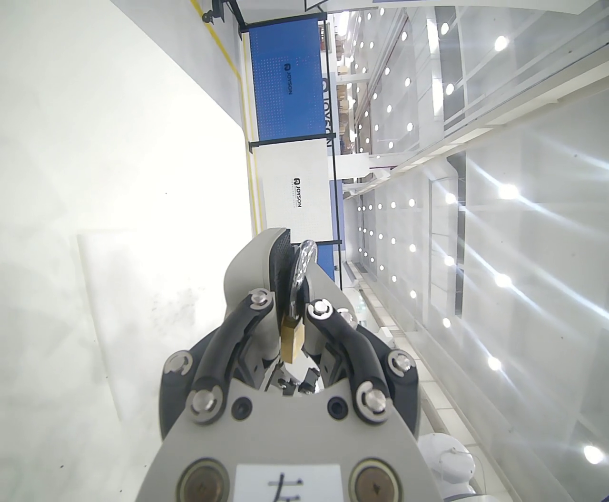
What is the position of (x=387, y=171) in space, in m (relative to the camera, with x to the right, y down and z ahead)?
(2.584, -2.288, 6.390)

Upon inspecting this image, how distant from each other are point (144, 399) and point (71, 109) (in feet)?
1.015

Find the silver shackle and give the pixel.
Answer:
[302,265]

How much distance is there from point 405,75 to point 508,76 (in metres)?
2.635

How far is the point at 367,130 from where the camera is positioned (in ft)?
22.253

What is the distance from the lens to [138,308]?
0.254 meters

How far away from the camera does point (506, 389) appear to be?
4113 mm

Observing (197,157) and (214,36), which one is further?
(214,36)

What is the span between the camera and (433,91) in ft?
14.711

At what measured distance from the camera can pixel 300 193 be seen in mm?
3223

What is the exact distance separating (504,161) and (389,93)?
3.532 metres

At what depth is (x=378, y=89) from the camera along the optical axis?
6267 mm

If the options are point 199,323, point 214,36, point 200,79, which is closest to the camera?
point 199,323

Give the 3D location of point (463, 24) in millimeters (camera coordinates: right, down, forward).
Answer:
(2919, -3996, 3534)

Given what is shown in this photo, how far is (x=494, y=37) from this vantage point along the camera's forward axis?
10.224ft

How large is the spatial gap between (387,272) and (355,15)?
7452 millimetres

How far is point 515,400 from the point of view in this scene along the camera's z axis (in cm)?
392.9

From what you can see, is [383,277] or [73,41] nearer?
[73,41]
